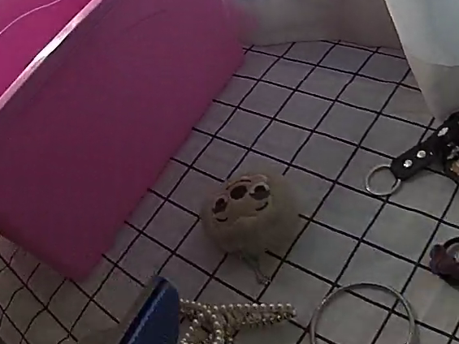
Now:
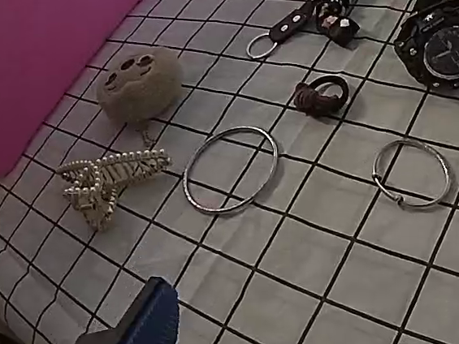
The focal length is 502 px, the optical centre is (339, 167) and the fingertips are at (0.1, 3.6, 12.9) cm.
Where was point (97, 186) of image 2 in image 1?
[218, 339]
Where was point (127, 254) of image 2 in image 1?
out of view
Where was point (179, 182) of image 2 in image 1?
[304, 334]
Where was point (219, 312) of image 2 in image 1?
out of view
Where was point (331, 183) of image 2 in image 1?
out of view
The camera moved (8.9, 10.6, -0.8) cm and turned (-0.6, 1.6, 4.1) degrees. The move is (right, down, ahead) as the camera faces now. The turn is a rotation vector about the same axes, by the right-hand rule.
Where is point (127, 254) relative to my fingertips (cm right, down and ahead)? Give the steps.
Match in image 1: out of view, so can't triangulate
Depth by eye ≈ 32.2 cm
Right of the camera ≈ -14.7 cm
Down from the camera ≈ 6.0 cm
Offset = (right, down, depth) - fingertips = (-14.7, 6.0, 32.2) - (0.1, 3.6, 12.9) = (-14.8, 2.4, 19.3) cm
Between the fingers? no
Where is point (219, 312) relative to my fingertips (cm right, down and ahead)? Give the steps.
Match in image 1: out of view, so can't triangulate
Depth by eye ≈ 28.1 cm
Right of the camera ≈ -7.0 cm
Down from the camera ≈ 8.6 cm
Offset = (right, down, depth) - fingertips = (-7.0, 8.6, 28.1) - (0.1, 3.6, 12.9) = (-7.1, 5.0, 15.2) cm
Between the fingers? no
